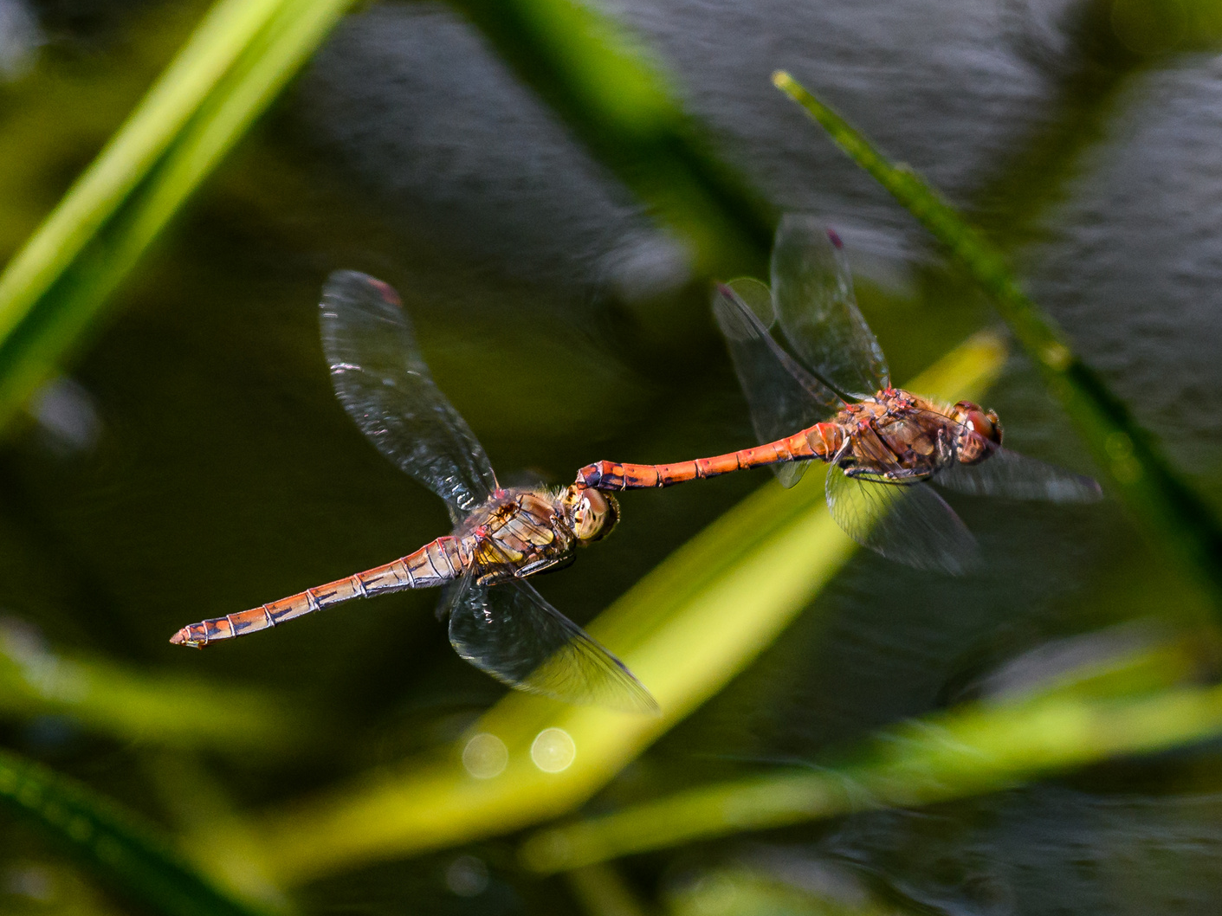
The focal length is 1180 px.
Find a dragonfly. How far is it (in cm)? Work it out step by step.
Location: (853, 417)
Endpoints: (714, 312), (1089, 501)
Size in the image = √((1089 − 714)² + (501 − 312)²) = 420 px
Actual size ≈ 3.5 cm
Distance = focal length × actual size ÷ size in the image = 1180 × 3.5 ÷ 420 = 9.8 cm
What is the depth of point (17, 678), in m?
0.129
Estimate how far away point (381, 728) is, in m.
0.137
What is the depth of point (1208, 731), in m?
0.119
